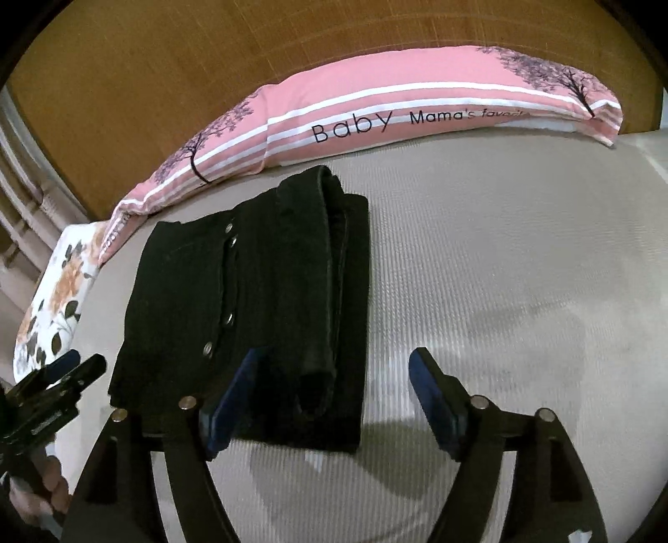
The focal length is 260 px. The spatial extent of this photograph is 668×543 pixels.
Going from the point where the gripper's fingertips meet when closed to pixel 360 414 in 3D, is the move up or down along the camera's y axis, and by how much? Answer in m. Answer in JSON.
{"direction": "down", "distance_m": 0.038}

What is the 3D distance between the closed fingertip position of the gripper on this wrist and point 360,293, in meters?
0.053

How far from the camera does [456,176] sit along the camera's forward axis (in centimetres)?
22.1

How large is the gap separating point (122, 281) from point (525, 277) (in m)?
0.555

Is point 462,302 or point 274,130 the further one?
point 274,130

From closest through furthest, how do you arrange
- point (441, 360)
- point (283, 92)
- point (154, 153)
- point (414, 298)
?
point (441, 360) → point (414, 298) → point (283, 92) → point (154, 153)

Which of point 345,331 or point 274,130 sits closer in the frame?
point 345,331

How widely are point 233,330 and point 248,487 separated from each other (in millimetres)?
115

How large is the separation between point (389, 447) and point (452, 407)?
0.210 ft

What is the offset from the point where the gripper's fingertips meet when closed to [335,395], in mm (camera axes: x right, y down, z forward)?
(1, 28, 6)

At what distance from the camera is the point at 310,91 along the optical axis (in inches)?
10.96

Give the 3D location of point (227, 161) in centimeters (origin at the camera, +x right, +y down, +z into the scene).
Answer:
(-16.4, -19.0, 34.7)

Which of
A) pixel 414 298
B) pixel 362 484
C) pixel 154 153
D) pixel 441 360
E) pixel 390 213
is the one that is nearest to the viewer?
pixel 362 484

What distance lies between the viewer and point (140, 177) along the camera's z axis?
0.592m

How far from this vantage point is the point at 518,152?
216 millimetres

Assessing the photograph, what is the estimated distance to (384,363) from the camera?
148mm

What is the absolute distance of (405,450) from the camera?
11.3 centimetres

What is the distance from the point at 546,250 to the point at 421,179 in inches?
5.52

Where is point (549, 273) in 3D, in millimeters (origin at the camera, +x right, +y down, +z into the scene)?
(160, -6, 137)

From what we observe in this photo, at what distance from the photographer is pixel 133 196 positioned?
0.406m

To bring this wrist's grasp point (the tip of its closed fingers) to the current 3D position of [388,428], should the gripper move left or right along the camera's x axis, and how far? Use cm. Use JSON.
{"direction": "right", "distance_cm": 3.1}

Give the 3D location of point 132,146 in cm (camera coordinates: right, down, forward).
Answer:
(-57.8, -39.2, 49.5)

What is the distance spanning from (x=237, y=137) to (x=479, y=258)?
350mm

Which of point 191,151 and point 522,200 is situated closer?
point 522,200

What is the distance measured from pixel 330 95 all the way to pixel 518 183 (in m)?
0.252

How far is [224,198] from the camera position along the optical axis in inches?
13.70

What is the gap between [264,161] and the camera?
34.6 cm
